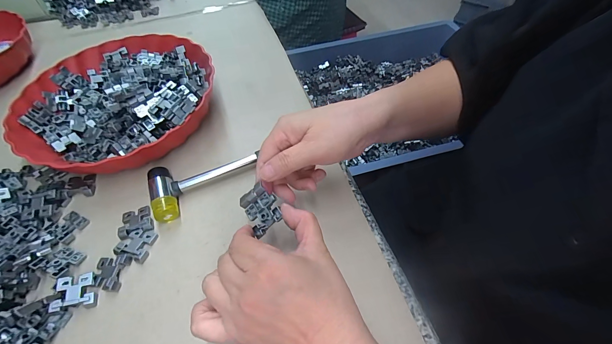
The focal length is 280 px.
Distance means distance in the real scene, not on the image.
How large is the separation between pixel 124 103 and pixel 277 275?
0.907 ft

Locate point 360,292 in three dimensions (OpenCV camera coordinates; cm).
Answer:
(4.7, 10.5, 24.7)

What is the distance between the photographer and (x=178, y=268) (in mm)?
268

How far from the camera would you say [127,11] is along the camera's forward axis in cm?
59.7

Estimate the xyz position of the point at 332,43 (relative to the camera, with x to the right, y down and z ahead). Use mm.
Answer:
(70, -342, 752)

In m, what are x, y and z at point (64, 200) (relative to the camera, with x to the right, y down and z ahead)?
(-0.271, 0.032, 0.318)

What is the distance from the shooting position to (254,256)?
188 millimetres

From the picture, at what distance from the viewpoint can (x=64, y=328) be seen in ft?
0.798

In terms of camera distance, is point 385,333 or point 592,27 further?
point 385,333

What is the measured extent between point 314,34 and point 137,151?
779 mm

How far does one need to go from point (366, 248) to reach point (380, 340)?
0.249ft

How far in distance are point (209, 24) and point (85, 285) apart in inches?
19.39

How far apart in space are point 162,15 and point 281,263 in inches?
24.15

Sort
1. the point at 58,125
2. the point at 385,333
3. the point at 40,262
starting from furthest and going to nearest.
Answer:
the point at 58,125, the point at 40,262, the point at 385,333

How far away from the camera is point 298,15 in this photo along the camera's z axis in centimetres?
85.8

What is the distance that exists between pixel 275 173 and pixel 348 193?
98mm

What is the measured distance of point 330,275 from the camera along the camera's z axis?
0.196 meters

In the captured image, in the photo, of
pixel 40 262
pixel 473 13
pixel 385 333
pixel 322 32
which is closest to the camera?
pixel 385 333

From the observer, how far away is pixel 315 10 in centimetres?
85.7

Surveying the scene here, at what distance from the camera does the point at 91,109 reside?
0.347 m

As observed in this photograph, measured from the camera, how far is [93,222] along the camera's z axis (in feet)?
0.999

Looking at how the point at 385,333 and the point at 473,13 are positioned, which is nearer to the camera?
the point at 385,333
